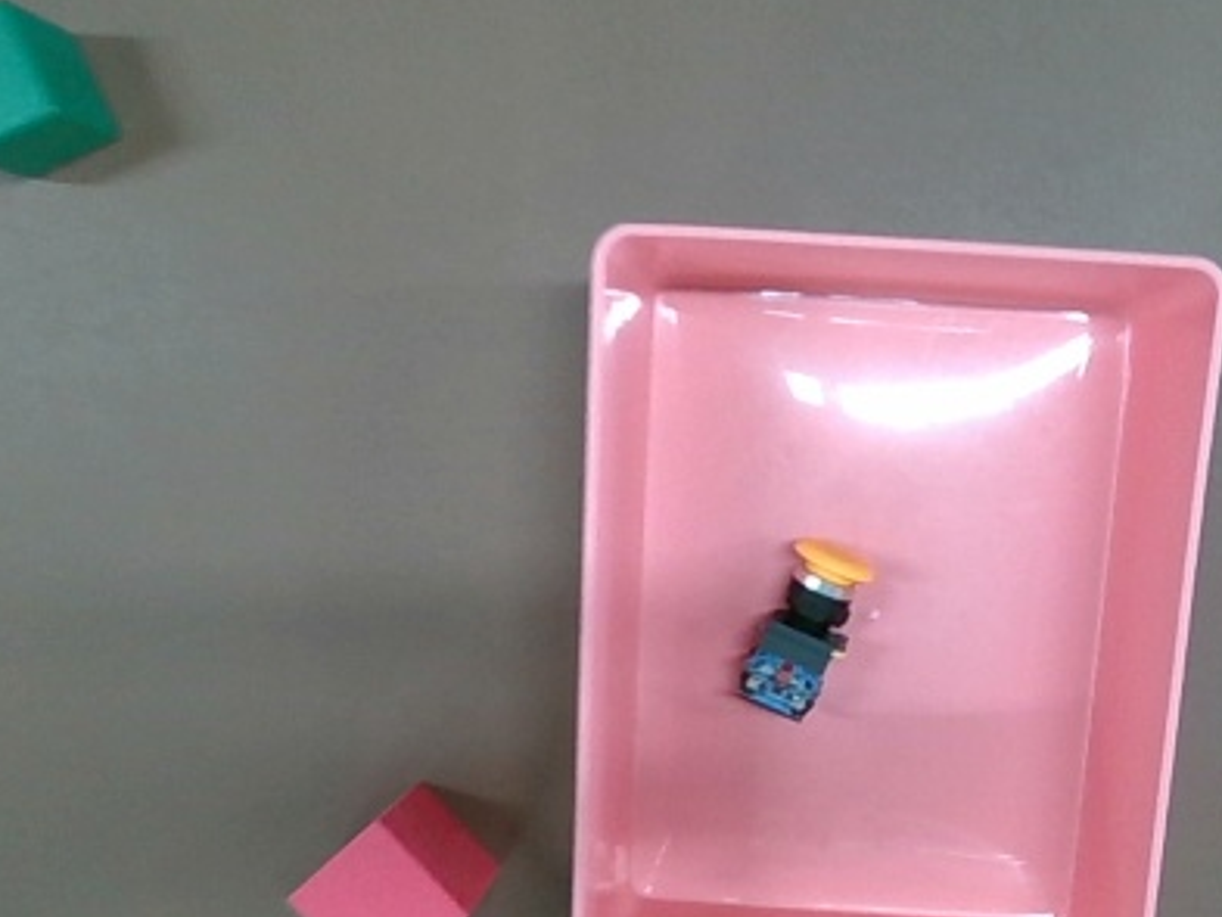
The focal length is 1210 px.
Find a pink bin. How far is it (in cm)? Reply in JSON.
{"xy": [1173, 657], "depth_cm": 47.3}
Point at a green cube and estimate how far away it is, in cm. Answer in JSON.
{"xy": [10, 88], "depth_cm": 49.9}
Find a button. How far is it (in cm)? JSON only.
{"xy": [800, 632], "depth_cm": 54.8}
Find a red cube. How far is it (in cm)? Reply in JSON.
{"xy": [399, 884], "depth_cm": 54.1}
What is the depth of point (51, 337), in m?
0.565
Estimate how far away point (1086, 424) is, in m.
0.551
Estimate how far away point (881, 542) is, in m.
0.566
